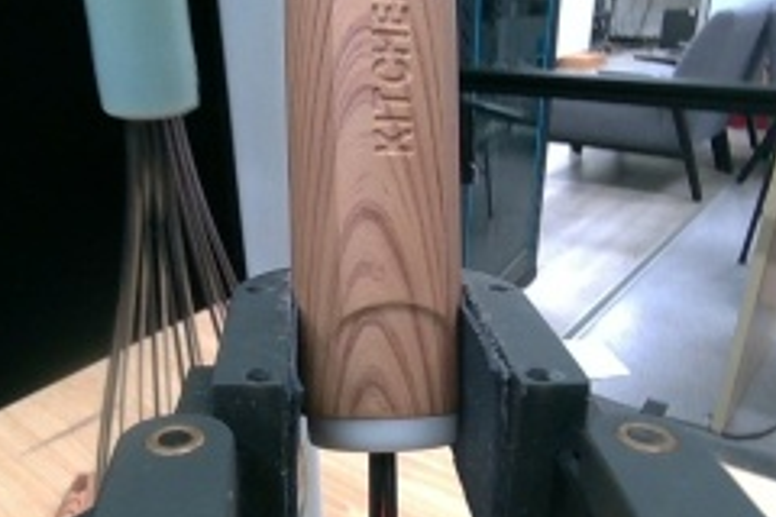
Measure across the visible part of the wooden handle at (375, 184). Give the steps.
Real size ~ 2.3 cm
Endpoints: (294, 186), (458, 183)
Size in the image = sqrt((458 - 294)**2 + (186 - 183)**2) = 164 px
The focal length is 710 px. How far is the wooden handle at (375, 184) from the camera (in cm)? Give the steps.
Depth = focal length * real size / size in the image = 710 * 2.3 / 164 = 10.0 cm
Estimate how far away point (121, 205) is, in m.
1.380
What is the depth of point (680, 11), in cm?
431.0
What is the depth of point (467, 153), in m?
1.584
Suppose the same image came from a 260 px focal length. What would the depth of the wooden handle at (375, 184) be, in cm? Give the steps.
Depth = focal length * real size / size in the image = 260 * 2.3 / 164 = 3.6 cm
